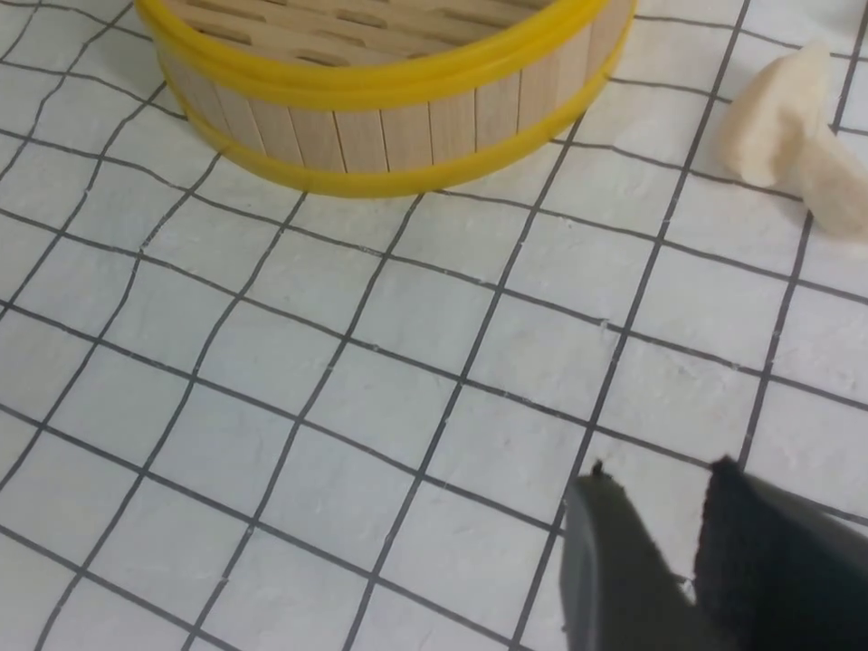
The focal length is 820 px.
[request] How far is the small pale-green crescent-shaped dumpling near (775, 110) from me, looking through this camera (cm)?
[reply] roughly 31.6 cm
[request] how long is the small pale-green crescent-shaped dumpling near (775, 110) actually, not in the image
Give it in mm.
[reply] roughly 58 mm
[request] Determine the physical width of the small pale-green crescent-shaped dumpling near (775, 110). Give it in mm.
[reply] roughly 28 mm
